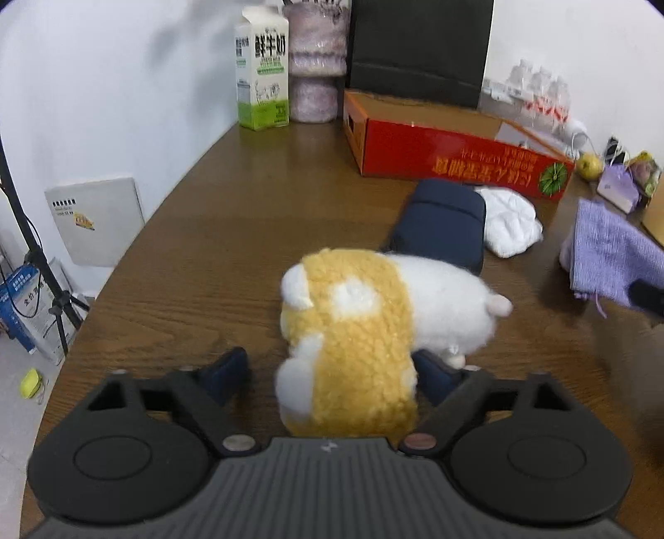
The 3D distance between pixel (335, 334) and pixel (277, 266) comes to 12 cm.
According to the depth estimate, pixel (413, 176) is 36 cm from the camera.
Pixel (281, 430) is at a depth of 14 cm.
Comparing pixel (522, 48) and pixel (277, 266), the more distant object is pixel (522, 48).
